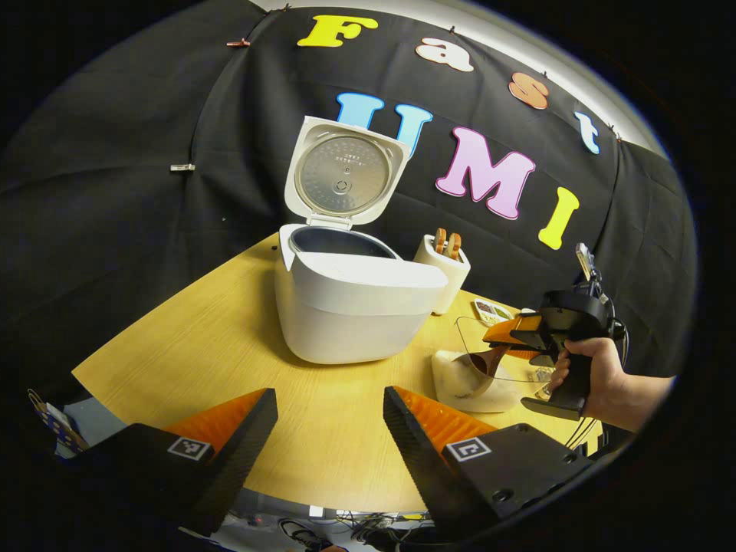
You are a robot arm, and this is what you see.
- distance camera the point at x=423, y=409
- 113 mm
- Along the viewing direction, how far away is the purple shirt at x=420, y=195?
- no purple shirt in this image
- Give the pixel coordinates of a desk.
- x=218, y=345
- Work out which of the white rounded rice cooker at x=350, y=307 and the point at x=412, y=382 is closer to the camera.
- the white rounded rice cooker at x=350, y=307
